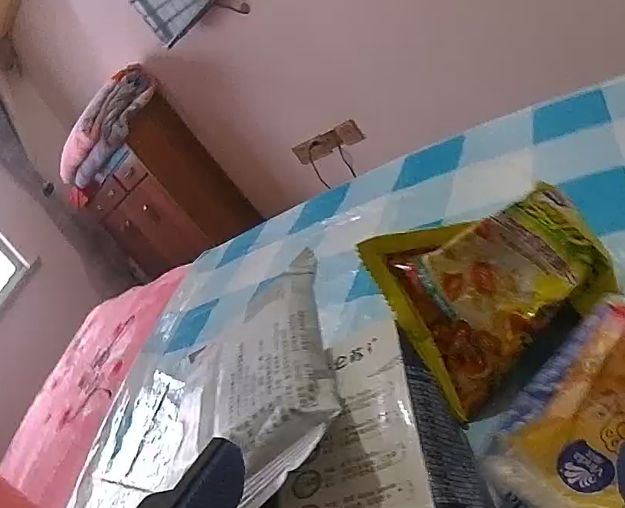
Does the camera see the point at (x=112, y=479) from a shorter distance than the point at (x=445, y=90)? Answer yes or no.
yes
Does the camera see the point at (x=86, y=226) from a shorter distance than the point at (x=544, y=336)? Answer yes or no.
no
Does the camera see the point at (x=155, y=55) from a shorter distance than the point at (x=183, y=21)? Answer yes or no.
no
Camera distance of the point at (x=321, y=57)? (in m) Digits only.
1.53
